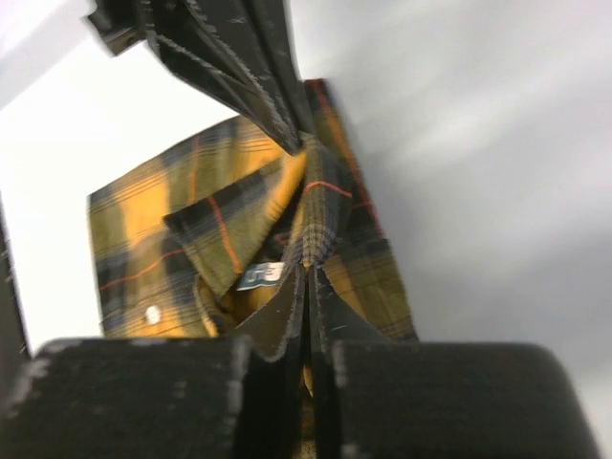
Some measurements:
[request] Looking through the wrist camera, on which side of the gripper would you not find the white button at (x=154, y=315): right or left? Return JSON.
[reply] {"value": "right"}
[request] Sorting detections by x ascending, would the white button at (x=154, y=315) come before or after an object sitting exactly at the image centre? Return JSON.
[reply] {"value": "before"}
